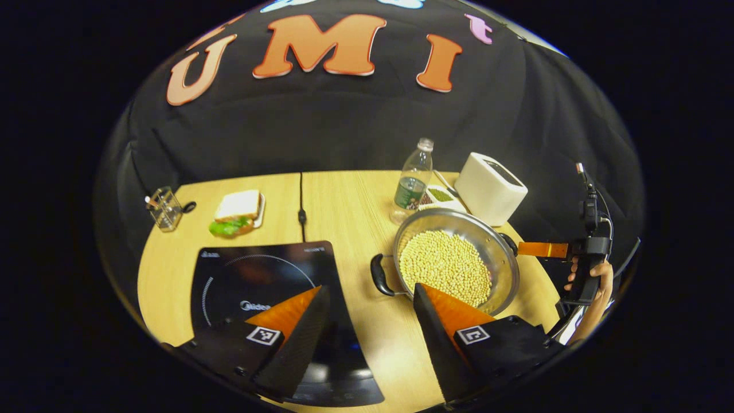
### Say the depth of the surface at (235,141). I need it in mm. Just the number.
442

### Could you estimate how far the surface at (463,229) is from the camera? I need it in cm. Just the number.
39.1

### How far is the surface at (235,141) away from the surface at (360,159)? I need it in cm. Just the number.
43.3

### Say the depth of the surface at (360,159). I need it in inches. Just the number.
23.9

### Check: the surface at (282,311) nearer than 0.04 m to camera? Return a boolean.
False

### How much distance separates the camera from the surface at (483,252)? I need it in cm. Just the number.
35.6

